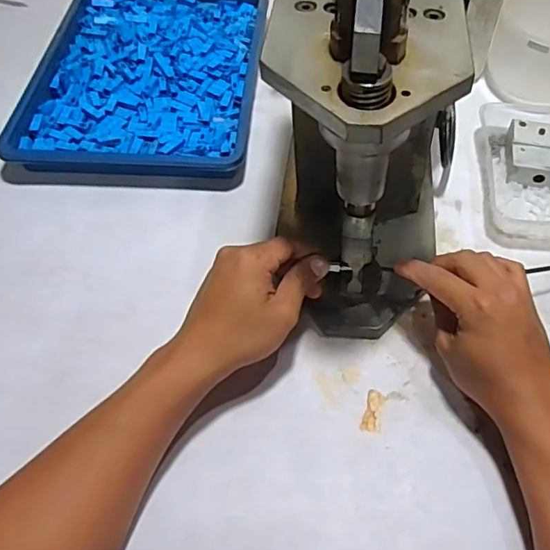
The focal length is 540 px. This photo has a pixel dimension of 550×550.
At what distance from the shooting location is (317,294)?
0.451 m

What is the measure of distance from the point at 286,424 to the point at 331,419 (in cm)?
3.5

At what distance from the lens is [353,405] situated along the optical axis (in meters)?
0.436

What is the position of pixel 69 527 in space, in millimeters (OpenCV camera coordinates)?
(-115, 147, 356)

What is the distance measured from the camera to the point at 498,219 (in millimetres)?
513

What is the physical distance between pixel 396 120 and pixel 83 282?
0.336 meters

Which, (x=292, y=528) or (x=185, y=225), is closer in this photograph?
(x=292, y=528)

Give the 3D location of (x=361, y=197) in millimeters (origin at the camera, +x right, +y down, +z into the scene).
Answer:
(64, -55, 375)

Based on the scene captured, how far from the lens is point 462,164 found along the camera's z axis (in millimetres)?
567

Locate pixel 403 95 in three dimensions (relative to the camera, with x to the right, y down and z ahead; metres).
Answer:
(0.079, -0.108, 0.310)

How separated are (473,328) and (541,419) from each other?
75 mm

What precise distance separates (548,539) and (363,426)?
148 millimetres

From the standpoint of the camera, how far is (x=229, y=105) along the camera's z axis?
61.2 centimetres

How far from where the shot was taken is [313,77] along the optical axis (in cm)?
32.2

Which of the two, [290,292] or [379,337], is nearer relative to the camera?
[290,292]

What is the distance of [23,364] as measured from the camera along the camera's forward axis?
1.576 ft

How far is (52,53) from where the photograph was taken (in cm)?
65.2

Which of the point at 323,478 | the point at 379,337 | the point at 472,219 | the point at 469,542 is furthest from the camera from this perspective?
the point at 472,219

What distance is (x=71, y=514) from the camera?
1.175 feet

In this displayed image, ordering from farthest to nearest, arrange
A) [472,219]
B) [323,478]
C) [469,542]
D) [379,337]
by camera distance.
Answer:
1. [472,219]
2. [379,337]
3. [323,478]
4. [469,542]

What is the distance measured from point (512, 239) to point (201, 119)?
13.97 inches

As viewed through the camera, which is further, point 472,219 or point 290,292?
point 472,219

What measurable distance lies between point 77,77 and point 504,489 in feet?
1.972
